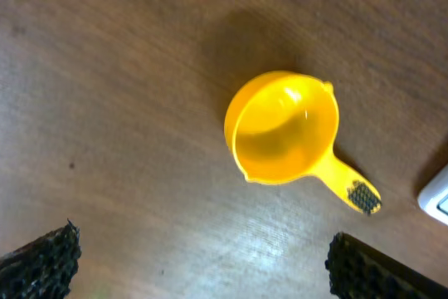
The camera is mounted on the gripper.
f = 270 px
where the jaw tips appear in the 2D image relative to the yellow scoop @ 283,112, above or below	below
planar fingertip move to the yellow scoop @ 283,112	4.9 cm to the right, then 1.7 cm up
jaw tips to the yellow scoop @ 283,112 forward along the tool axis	9.6 cm
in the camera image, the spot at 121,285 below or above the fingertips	below
